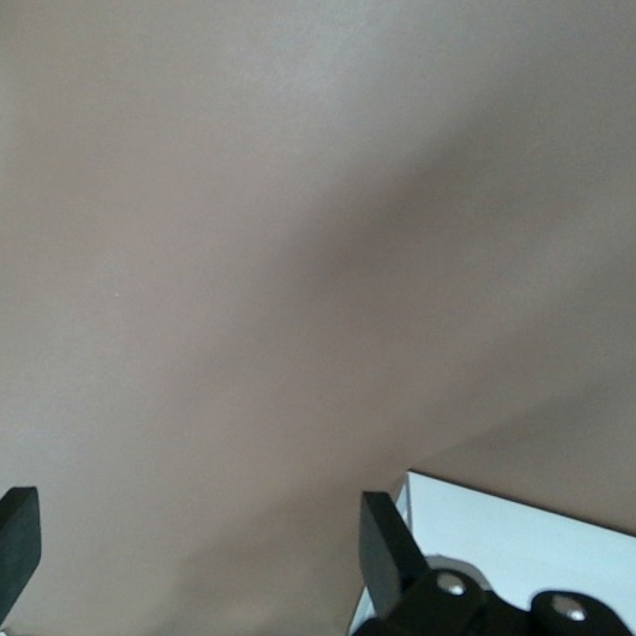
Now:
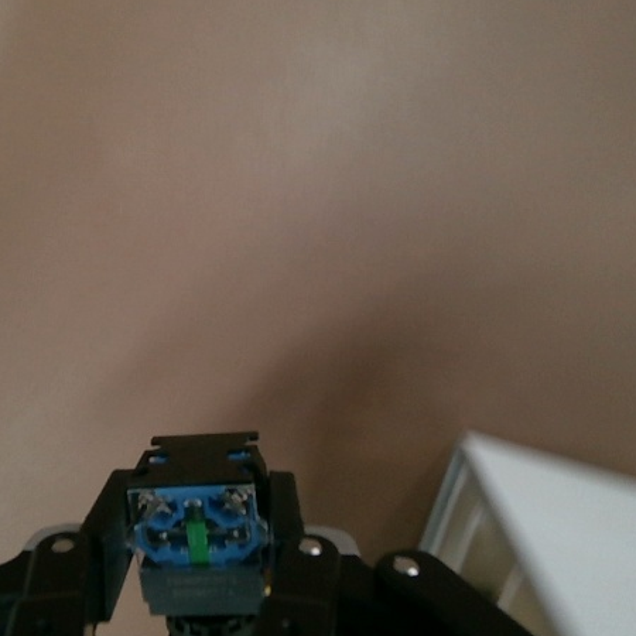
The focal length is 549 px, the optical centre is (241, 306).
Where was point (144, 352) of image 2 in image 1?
[148, 401]
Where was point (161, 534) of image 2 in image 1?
moved
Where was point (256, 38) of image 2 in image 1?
[214, 153]
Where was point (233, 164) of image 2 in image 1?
[205, 258]
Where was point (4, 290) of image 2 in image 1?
[30, 354]
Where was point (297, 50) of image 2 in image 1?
[251, 162]
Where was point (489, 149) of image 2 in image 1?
[426, 245]
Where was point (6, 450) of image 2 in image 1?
[49, 469]
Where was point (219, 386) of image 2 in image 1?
[211, 427]
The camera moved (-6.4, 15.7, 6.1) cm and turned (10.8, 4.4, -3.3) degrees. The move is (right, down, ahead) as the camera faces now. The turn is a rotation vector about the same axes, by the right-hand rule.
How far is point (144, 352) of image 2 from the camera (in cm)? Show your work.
Same point in image 1: (148, 401)
Lens distortion: small
Corrected for the turn = (148, 401) rotated by (-10.8, -4.4, 3.3) degrees = (89, 508)
Shift in y = 508 − 352 = 156 px
Pixels from centre = 508 − 306 = 202 px
Depth = (focal length × move down − pixels from centre × move ahead) / shift = (549 × 15.7 − 202 × 6.1) / 156 = (8619.3 − 1232.2) / 156 = 7387.1 / 156 = 47.4 cm
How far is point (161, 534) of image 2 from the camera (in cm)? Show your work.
Same point in image 1: it moved, so can't triangulate
Depth by eye ≈ 14.0 cm
